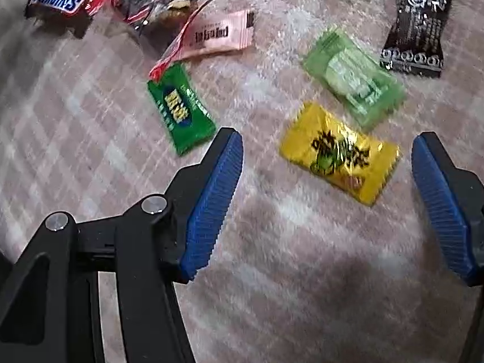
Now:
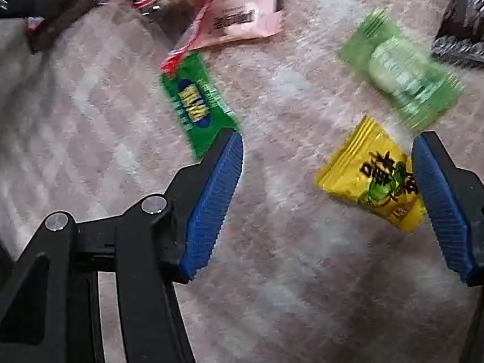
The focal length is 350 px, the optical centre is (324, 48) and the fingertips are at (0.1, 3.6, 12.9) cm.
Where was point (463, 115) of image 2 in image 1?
[408, 115]
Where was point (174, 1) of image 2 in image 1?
[160, 17]
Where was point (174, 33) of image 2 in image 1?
[160, 45]
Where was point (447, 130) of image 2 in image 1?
[395, 128]
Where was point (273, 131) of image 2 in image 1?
[245, 129]
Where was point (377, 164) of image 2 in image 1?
[323, 140]
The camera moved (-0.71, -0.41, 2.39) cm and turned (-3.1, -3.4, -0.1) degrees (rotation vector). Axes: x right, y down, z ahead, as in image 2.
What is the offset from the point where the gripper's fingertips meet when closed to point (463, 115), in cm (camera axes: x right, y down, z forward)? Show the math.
In image 1: (408, 115)
Lens distortion: too large to triangulate
Depth by eye: about 12.2 cm
Right of the camera: about 5.2 cm
Down from the camera: about 2.5 cm
Offset = (right, down, depth) - fingertips = (5.2, 2.5, 12.2) - (0.1, 3.6, 12.9) = (5.1, -1.1, -0.7) cm
If I closed now, would that point be between the fingertips? no
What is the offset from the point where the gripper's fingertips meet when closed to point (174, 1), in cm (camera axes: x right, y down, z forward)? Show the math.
In image 1: (160, 17)
Lens distortion: too large to triangulate
Depth by eye: about 13.6 cm
Right of the camera: about -6.3 cm
Down from the camera: about -2.0 cm
Offset = (right, down, depth) - fingertips = (-6.3, -2.0, 13.6) - (0.1, 3.6, 12.9) = (-6.4, -5.6, 0.7) cm
If I closed now, would that point be between the fingertips? no
